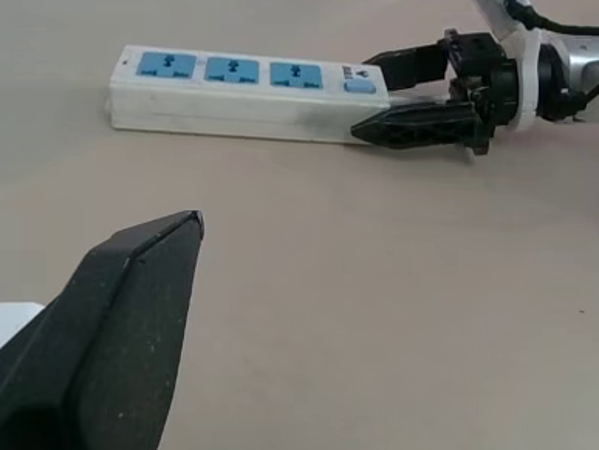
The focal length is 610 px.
Where along the depth axis is point (231, 75), counting from the camera? In m, please. 0.390
In this image, is point (282, 449) over 0.13 metres away from the camera? Yes.
Looking at this photo, what's the depth of point (502, 348)? In m, please. 0.275
Point (231, 75) from point (98, 132), distance? In m, please. 0.089
From the camera, how far is point (98, 132)? In m, please. 0.381
In three-dimensional space, how far apart are point (314, 395) and point (564, 93)? In m, please. 0.248
Point (502, 348) to point (127, 95), how far? In m, please. 0.259
Tell me if point (314, 395) is farther away than point (564, 93). No.
